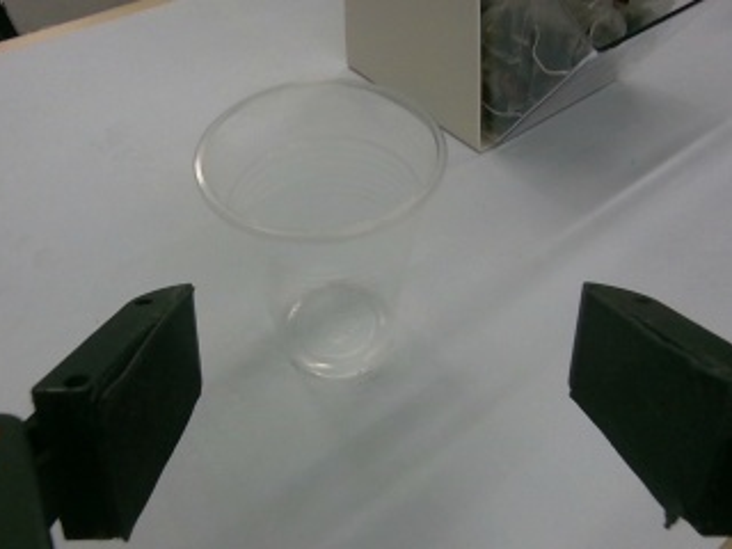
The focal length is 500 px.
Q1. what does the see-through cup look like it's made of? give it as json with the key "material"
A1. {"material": "plastic"}

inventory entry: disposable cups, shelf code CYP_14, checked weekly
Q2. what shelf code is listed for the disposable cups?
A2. CYP_14

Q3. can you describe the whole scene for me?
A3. an empty see-through cup stands on a pale surface between two dark gripper fingers. behind it, near the top edge, is part of an open whitish box with wrapped items and thin strings inside.

Q4. The spot seen at (458, 69) and the surface at (229, 520): which one is nearer to the camera?
A4. surface at (229, 520)

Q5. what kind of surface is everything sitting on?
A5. a white tabletop

